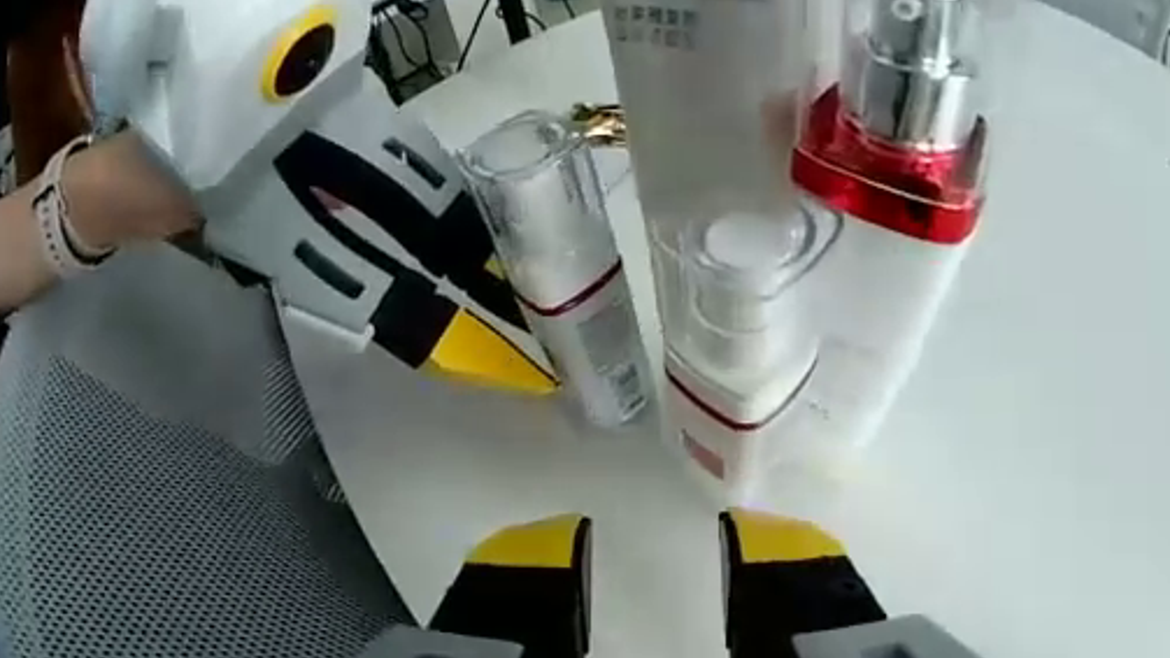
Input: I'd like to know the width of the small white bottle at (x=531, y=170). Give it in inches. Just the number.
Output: 1.2
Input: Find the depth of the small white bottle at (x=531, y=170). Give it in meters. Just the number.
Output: 0.104
